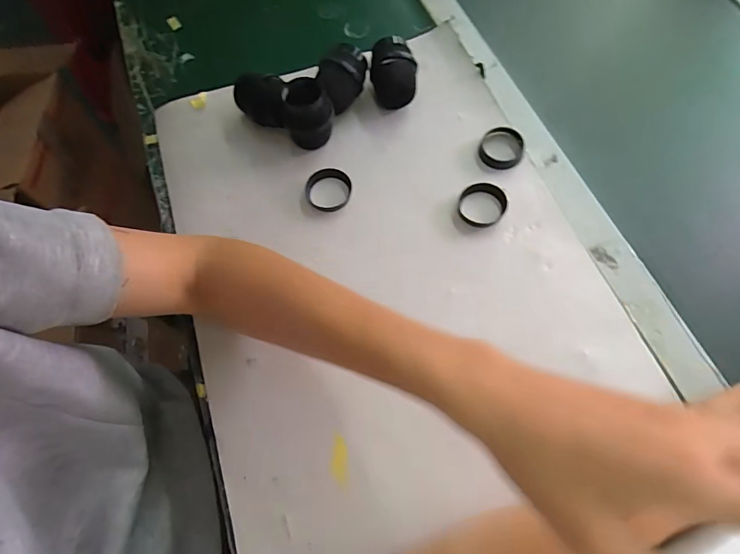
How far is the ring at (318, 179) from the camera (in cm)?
40.6
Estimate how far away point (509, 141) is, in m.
0.408
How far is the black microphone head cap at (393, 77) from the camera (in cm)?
43.7
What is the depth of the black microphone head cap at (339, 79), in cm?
43.9
